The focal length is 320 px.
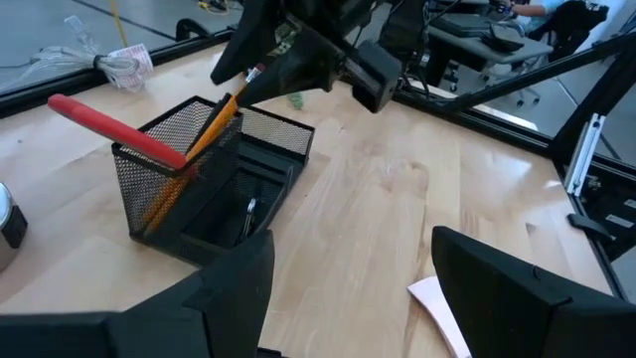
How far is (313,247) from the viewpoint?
0.32 metres

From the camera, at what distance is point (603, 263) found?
1.344 ft

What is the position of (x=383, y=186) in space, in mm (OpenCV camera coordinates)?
(83, 5, 425)

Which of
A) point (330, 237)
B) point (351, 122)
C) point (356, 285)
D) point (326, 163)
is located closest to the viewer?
point (356, 285)

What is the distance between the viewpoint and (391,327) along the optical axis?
274 millimetres

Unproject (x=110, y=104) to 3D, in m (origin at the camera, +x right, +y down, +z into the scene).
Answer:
(-0.278, -0.103, 0.423)

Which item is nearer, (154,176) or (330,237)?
(154,176)

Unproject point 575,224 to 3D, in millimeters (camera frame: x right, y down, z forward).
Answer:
(365, 60, 455)

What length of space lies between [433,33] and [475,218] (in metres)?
0.83

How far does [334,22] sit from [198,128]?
0.16 metres

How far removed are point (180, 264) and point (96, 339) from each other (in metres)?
0.26

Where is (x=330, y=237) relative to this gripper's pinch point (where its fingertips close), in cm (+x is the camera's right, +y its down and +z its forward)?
(0.0, 3.8, 22.7)

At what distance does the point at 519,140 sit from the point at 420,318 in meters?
0.49

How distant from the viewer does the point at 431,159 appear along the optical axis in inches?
19.99

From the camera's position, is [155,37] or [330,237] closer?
[330,237]

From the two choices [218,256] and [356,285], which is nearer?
[218,256]

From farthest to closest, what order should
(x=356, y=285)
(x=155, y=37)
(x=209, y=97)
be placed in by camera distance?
(x=155, y=37) > (x=209, y=97) > (x=356, y=285)

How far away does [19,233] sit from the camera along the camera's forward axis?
250 mm

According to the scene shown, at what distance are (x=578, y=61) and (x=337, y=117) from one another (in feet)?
1.35

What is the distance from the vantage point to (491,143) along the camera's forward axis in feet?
1.99

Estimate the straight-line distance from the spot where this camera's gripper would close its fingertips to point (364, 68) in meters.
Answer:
0.16

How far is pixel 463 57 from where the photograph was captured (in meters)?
1.01

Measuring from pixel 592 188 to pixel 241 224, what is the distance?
67.9 centimetres

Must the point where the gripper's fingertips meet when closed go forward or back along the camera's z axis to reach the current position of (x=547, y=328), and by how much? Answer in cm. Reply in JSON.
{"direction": "back", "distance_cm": 5.1}

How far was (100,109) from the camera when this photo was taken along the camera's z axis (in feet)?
1.35

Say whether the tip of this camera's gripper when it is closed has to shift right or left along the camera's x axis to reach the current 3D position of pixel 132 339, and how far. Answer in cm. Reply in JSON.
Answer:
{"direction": "left", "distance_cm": 3.4}

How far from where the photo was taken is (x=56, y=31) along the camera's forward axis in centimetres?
246.6
